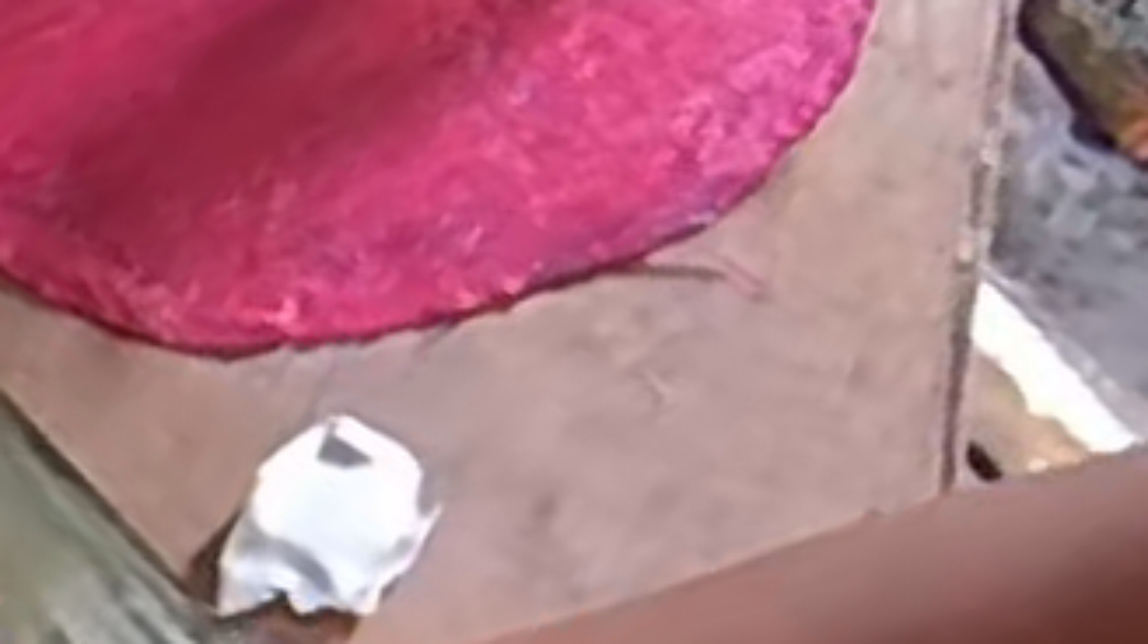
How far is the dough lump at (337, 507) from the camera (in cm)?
64.0
